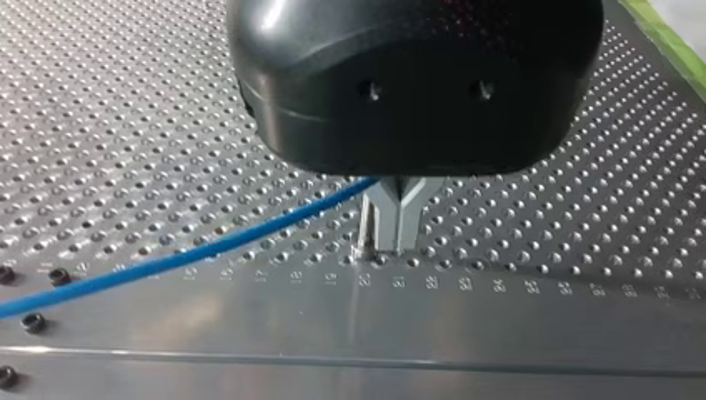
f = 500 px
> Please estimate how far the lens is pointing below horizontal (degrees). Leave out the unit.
41
